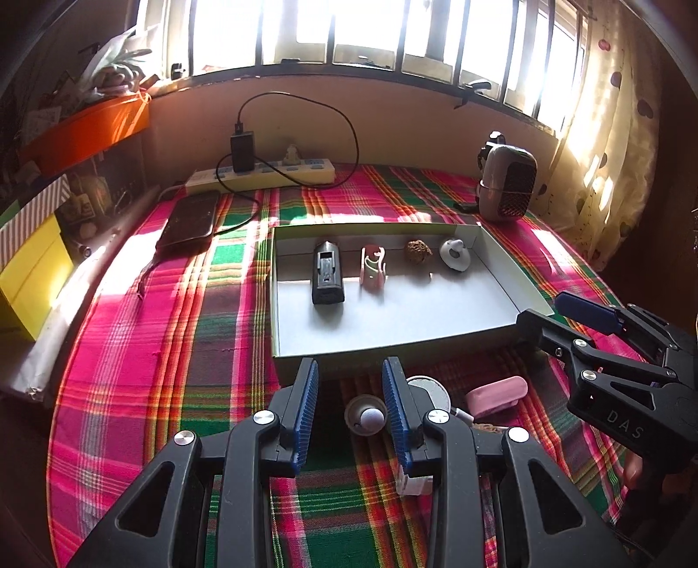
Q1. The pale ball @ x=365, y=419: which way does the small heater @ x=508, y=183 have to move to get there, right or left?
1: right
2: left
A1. 2: left

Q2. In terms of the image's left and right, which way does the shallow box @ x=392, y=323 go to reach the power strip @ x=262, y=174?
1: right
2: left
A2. 2: left

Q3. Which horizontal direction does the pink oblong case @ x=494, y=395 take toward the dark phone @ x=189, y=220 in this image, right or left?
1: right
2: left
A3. 2: left

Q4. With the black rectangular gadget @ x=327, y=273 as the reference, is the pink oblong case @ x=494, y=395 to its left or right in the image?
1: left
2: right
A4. 2: right

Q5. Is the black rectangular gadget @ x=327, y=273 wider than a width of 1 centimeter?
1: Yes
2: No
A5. 1: Yes

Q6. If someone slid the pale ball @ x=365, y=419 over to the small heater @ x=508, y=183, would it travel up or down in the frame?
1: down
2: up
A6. 2: up

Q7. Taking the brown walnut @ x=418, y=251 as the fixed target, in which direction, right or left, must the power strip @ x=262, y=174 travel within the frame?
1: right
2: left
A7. 1: right

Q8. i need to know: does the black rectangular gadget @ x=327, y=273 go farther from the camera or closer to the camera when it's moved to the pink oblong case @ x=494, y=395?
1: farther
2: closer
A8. 2: closer

